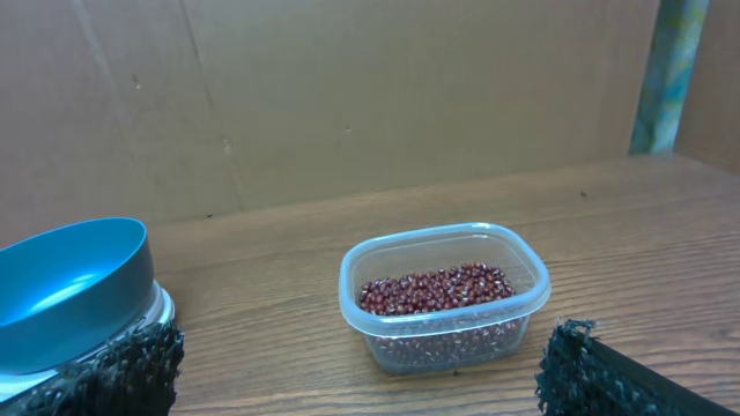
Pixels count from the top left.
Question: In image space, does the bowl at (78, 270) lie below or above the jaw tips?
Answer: above

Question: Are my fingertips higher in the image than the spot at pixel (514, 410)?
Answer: yes

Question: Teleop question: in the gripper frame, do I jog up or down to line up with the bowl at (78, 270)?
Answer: down

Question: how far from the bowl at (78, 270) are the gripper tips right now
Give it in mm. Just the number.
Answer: 436

